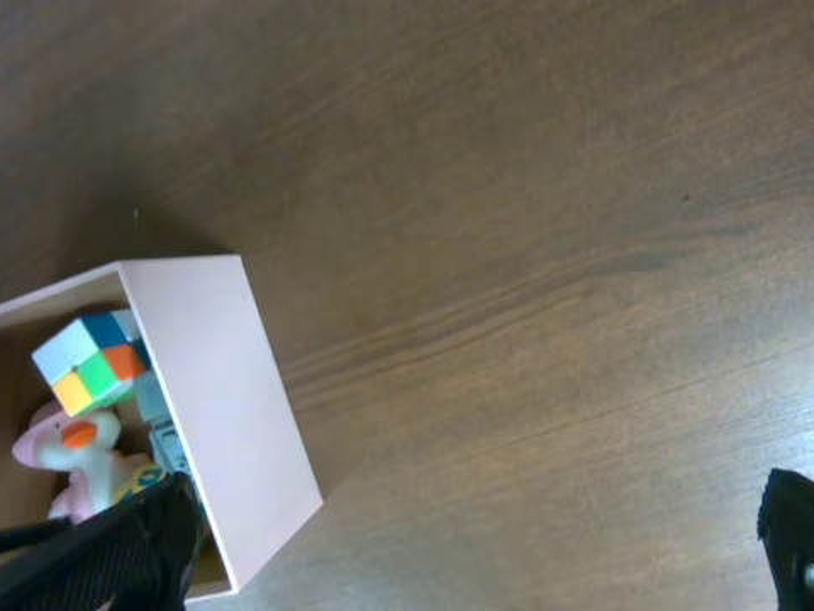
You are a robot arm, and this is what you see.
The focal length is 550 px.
> Is the colourful cube at 92,358 on the left or right of the gripper as seen in the photo? Tell me briefly.
Left, judging by the image.
> Looking at the image, is the box at 187,296 situated on the gripper's left or right? Tell me briefly.
Left, as far as I can tell.
> gripper pushed 20 inches where it points... still short of the box at 187,296?
nope
> How much more must the gripper move forward for its fingers to be level with the colourful cube at 92,358 (inches)? Tell me briefly.
Looks like 9.1 inches.
